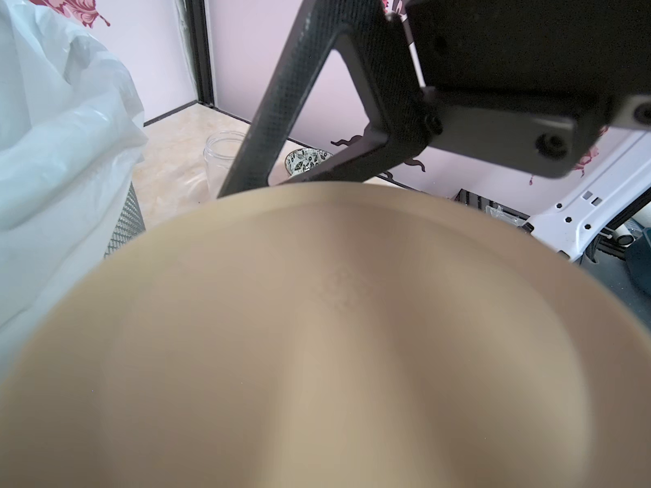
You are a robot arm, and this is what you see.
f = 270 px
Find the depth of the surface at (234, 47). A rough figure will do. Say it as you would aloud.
twenty-seven inches
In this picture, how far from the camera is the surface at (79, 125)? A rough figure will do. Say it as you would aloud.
three inches
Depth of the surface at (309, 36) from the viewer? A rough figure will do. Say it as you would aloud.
three inches
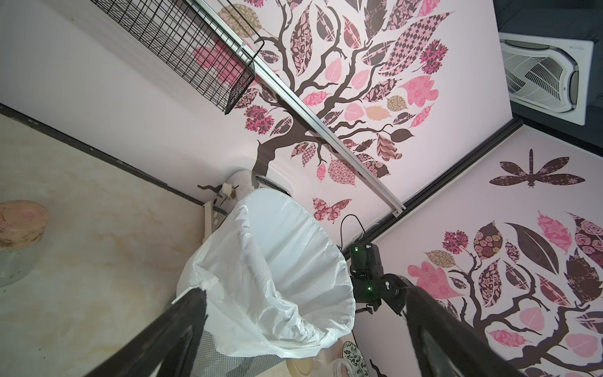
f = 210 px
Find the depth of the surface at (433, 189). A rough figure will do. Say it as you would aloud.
thirty-six inches
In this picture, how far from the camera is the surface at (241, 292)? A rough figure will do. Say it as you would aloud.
ten inches
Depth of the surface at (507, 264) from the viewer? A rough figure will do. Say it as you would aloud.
twenty-six inches
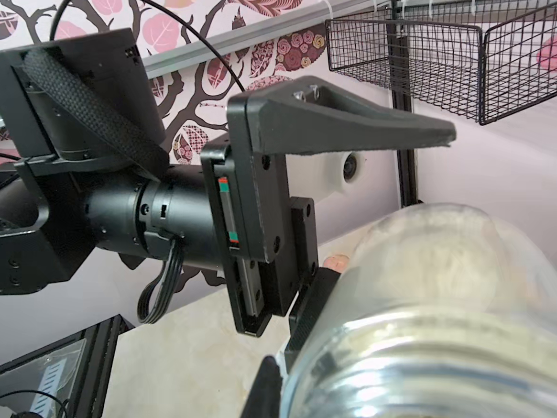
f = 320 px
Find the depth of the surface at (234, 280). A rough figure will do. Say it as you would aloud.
six inches
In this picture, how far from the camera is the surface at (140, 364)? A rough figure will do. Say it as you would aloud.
twenty-five inches
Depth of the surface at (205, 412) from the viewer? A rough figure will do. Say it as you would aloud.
twenty inches
